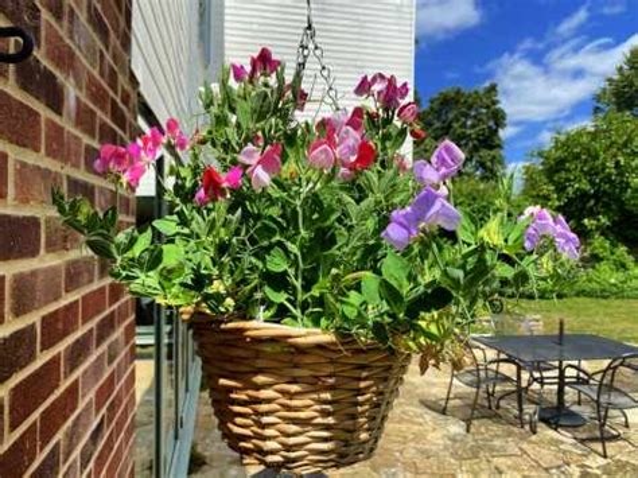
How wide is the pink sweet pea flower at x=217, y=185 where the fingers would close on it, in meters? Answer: I'd put it at 0.053 meters.
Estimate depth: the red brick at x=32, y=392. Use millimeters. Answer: It's roughly 1343 millimeters from the lens.
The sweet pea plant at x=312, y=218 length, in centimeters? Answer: Approximately 78.4 centimeters.
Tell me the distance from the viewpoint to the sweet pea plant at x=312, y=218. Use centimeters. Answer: The sweet pea plant at x=312, y=218 sits about 140.7 centimeters away.
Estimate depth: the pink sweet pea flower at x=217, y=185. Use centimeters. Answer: I'd estimate 139.5 centimeters.
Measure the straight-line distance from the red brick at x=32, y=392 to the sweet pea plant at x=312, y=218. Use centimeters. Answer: 47.6 centimeters or so.
